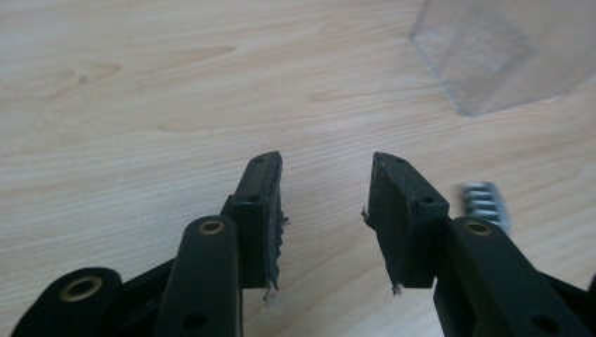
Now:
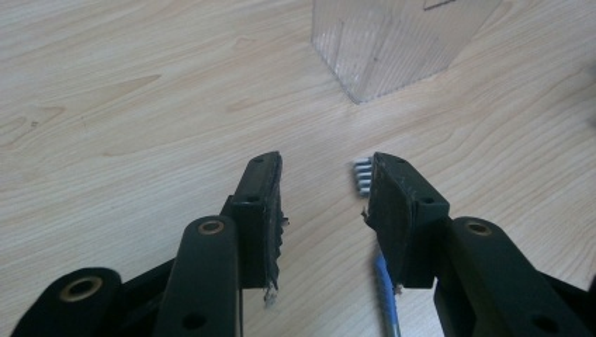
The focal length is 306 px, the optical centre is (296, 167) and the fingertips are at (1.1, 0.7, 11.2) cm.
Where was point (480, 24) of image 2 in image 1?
out of view
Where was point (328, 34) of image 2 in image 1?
[435, 34]
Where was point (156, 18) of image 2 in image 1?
out of view
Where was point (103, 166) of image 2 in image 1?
[156, 141]
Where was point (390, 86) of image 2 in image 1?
[504, 102]
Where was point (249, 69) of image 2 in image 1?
[338, 57]
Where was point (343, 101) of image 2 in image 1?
[448, 111]
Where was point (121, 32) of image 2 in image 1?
out of view
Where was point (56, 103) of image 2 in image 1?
[112, 60]
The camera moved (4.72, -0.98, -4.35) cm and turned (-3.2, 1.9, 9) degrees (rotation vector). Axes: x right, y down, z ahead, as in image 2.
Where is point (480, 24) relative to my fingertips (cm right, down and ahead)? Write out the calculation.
Same point in image 1: out of view, so can't triangulate
Depth ≈ 21.7 cm
Right of the camera ≈ 13.2 cm
Down from the camera ≈ -10.3 cm
From the fingertips = (right, down, depth) - fingertips = (13.2, -10.3, 21.7) - (1.1, 0.7, 11.2) = (12.1, -11.0, 10.5) cm
Between the fingers? no
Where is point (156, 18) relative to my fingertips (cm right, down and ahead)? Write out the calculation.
Same point in image 1: out of view, so can't triangulate
Depth ≈ 26.3 cm
Right of the camera ≈ -12.2 cm
Down from the camera ≈ -13.0 cm
From the fingertips = (right, down, depth) - fingertips = (-12.2, -13.0, 26.3) - (1.1, 0.7, 11.2) = (-13.3, -13.7, 15.1) cm
Between the fingers? no
